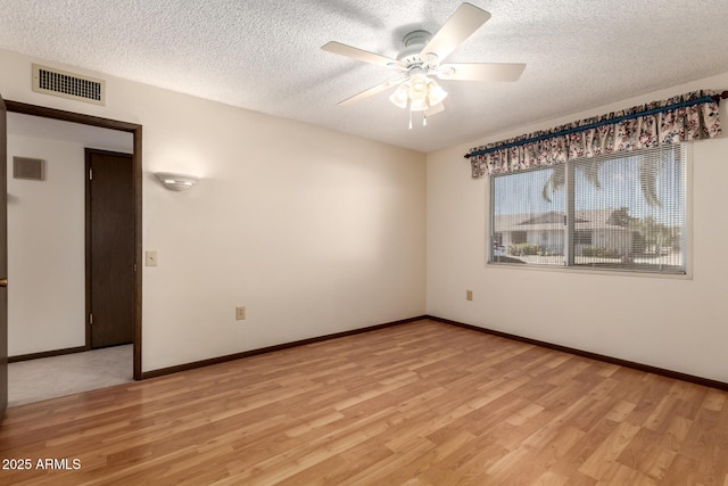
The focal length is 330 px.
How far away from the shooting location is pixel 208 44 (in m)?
2.20

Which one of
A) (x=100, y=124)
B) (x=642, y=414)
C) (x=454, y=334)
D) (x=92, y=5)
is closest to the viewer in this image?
(x=92, y=5)

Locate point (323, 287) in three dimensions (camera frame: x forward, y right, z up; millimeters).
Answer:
(3838, -467, -513)

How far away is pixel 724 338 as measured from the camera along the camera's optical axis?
2543 millimetres

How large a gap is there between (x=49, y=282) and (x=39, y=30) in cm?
262

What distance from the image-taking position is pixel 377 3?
1819 mm

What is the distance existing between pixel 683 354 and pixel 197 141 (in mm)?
4513

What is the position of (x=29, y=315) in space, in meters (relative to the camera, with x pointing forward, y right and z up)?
(3.38, -3.41, -0.74)

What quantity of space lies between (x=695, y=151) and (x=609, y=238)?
92 centimetres

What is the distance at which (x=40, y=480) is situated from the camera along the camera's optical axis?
156 cm

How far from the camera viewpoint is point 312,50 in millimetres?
2266

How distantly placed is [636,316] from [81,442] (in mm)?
4187

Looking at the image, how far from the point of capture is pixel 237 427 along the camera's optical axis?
6.61ft

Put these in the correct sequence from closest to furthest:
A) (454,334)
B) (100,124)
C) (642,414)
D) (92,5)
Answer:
(92,5) → (642,414) → (100,124) → (454,334)

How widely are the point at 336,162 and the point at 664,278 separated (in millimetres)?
3341

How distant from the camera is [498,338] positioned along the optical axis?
12.8 feet

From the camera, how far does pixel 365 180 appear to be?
4.23 metres

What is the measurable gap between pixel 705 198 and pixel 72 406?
4.93 meters

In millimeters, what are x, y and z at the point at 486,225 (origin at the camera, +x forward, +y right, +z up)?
(4148, 1527, 213)

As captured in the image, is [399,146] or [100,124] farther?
[399,146]

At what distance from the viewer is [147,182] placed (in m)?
2.77

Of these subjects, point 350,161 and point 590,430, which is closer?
point 590,430

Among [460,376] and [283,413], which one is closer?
[283,413]
